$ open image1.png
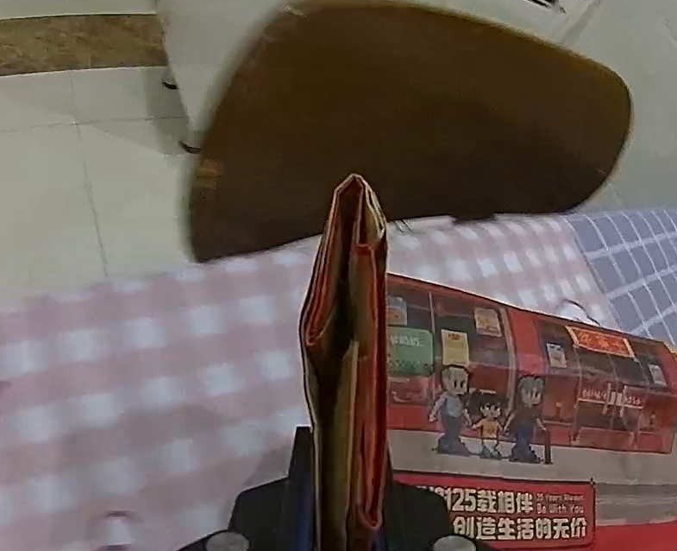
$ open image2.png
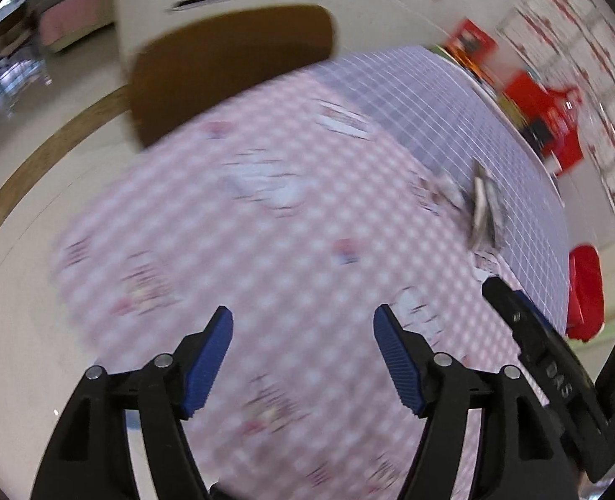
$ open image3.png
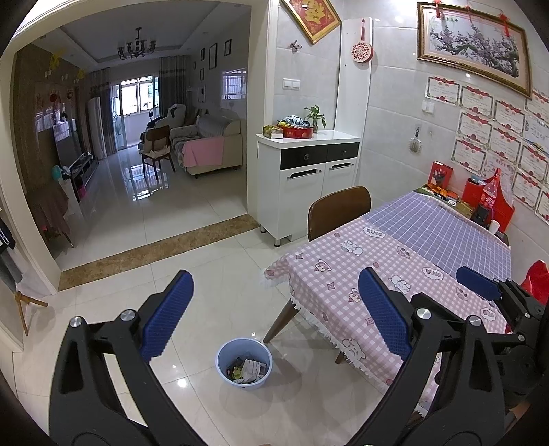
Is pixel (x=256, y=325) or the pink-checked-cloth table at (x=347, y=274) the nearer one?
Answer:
The pink-checked-cloth table at (x=347, y=274)
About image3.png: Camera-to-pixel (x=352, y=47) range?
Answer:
54.2 inches
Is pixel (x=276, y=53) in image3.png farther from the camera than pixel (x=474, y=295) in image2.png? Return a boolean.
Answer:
True
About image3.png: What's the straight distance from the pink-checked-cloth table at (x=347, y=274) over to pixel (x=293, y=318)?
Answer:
30.0 inches
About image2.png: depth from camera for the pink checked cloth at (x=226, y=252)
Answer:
8.6 inches
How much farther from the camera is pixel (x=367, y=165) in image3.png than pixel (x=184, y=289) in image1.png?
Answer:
62.8 inches
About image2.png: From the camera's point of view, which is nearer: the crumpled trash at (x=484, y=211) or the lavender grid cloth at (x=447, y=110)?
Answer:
The crumpled trash
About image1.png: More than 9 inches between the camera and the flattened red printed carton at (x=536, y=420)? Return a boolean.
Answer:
False
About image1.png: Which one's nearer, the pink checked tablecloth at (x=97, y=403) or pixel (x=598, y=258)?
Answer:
The pink checked tablecloth at (x=97, y=403)
